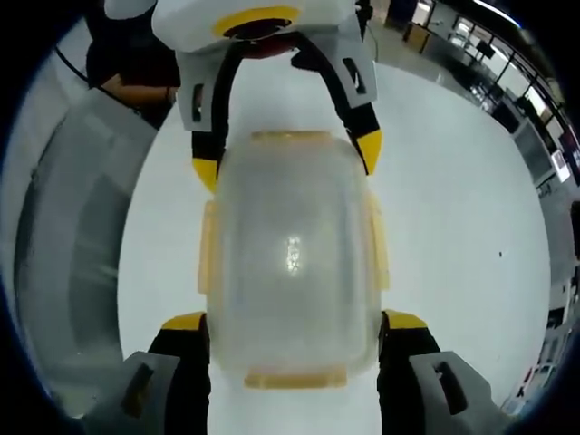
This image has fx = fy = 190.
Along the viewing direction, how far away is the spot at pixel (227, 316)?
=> around 104mm
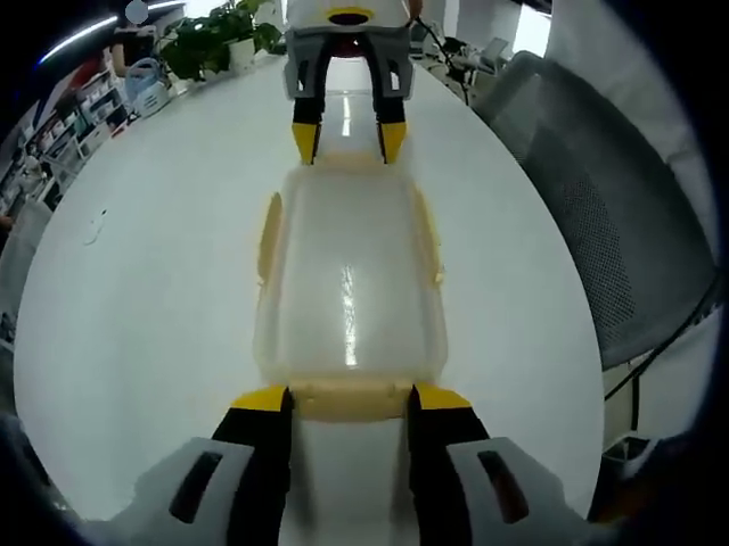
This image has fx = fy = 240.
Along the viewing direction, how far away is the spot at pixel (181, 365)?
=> around 122mm
